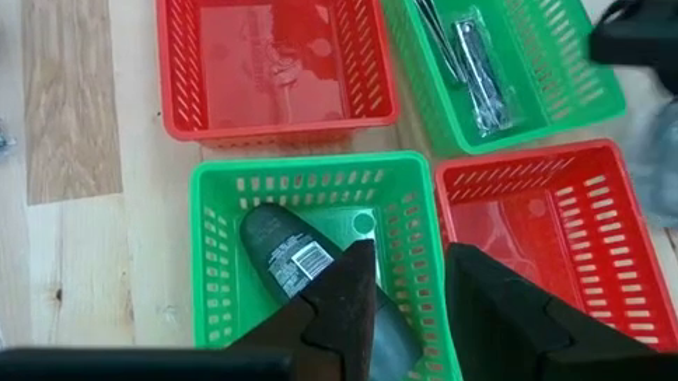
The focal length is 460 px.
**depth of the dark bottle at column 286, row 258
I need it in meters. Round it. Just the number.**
0.23

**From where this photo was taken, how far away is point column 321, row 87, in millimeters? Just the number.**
287

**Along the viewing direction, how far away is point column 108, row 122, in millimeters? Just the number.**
264

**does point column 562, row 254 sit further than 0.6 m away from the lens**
nope

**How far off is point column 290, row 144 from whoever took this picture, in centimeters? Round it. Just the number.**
28

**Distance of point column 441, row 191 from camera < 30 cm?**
yep

